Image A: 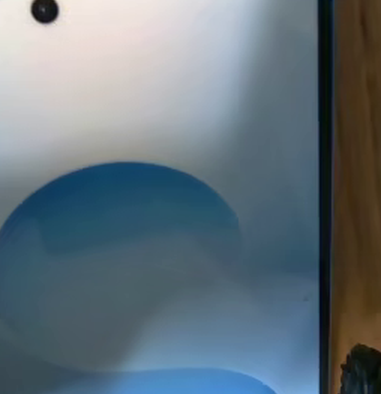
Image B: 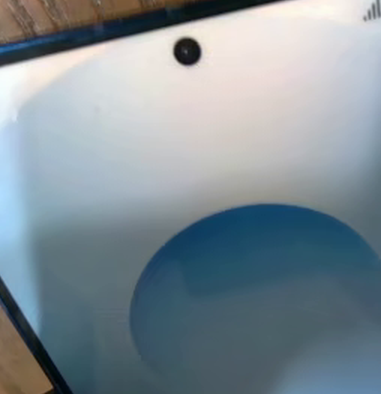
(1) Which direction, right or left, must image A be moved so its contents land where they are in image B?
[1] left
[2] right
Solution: 2
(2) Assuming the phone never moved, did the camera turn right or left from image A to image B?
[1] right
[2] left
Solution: 2
